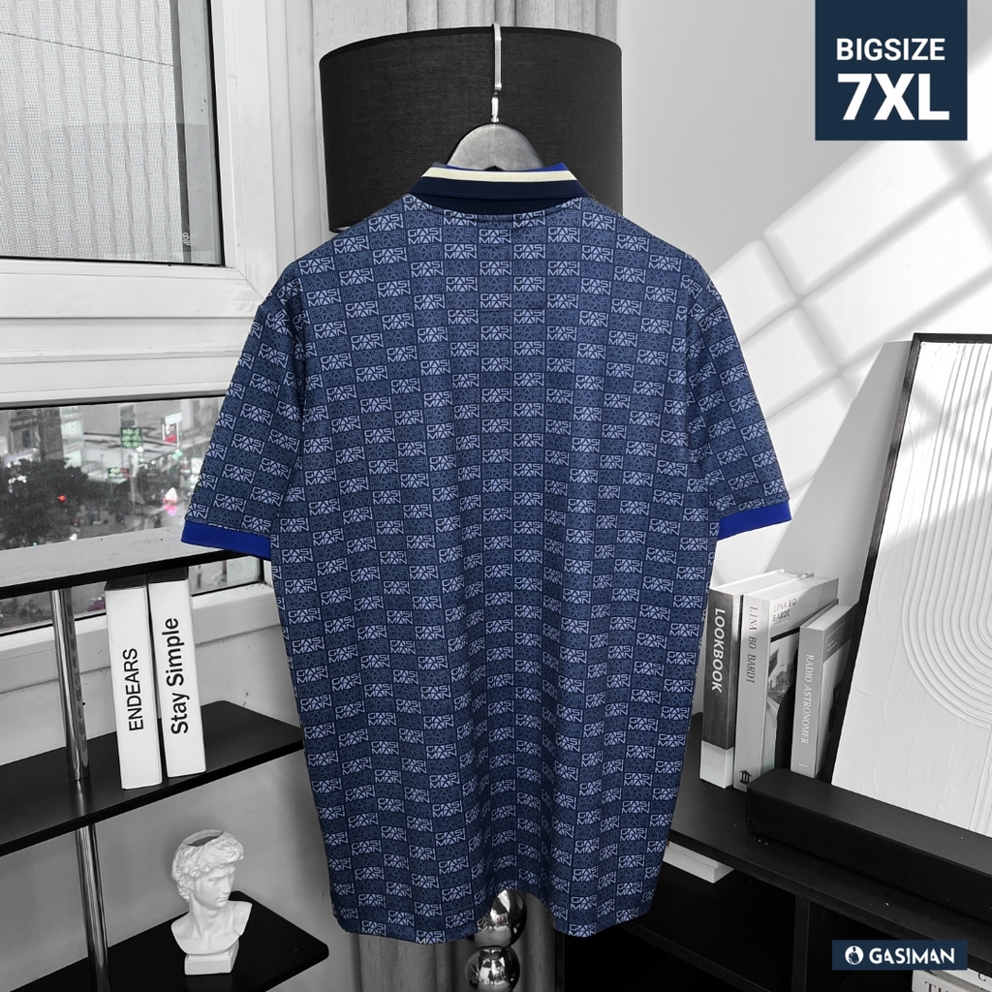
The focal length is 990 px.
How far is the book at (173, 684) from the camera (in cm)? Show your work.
Edge pixels: (166, 571), (186, 774)
Physical span ≈ 27.8 cm
Span in the image = √((186 − 166)² + (774 − 571)²) = 204 px
Depth = focal length × physical span ÷ span in the image = 990 × 27.8 ÷ 204 = 134.9 cm
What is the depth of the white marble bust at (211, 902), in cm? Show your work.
Edge pixels: (211, 829), (211, 973)
Physical span ≈ 20.7 cm
Span in the image = 973 − 829 = 144 px
Depth = focal length × physical span ÷ span in the image = 990 × 20.7 ÷ 144 = 142.3 cm
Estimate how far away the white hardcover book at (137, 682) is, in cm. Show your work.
Edge pixels: (125, 578), (141, 787)
Physical span ≈ 27.9 cm
Span in the image = √((141 − 125)² + (787 − 578)²) = 210 px
Depth = focal length × physical span ÷ span in the image = 990 × 27.9 ÷ 210 = 131.5 cm
